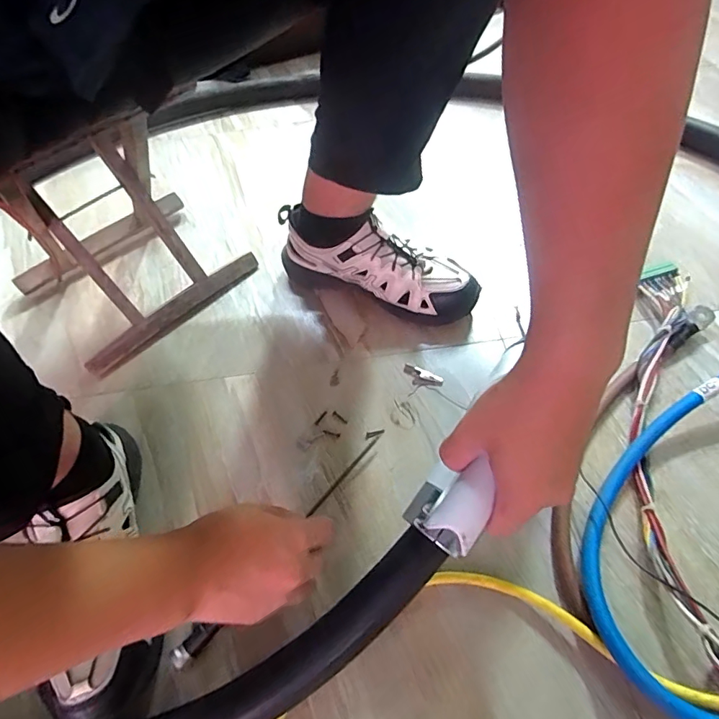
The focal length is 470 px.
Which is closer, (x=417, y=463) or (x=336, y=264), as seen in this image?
(x=417, y=463)

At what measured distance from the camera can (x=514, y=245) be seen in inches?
39.25

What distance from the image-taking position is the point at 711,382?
1.585ft

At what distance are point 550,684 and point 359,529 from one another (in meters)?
0.20

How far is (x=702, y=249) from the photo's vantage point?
0.69 meters

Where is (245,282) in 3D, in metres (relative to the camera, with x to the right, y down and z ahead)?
(-0.167, -0.114, 0.685)

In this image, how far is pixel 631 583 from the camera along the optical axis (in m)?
0.42

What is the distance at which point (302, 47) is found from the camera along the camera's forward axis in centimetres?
104.1

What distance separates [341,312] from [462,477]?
1.149 feet

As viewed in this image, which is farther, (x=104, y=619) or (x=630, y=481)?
(x=630, y=481)

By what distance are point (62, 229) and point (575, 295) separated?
0.57 m

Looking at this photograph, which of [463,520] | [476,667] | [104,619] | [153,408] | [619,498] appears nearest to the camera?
[104,619]

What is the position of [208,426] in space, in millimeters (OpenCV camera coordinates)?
(-177, 78, 547)

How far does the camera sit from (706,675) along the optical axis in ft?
1.23

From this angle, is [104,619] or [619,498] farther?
[619,498]

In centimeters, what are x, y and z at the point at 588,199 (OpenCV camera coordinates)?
(11.2, -7.8, 22.7)

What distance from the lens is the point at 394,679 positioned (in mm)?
391

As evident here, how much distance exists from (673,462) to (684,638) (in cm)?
16.3

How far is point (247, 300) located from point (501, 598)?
48.2 centimetres

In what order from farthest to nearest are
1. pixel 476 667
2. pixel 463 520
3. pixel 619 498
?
pixel 619 498 > pixel 476 667 > pixel 463 520

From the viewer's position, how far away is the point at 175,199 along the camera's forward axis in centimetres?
77.3

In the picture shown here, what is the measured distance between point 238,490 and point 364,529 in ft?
0.47

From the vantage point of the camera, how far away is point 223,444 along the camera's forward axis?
533mm
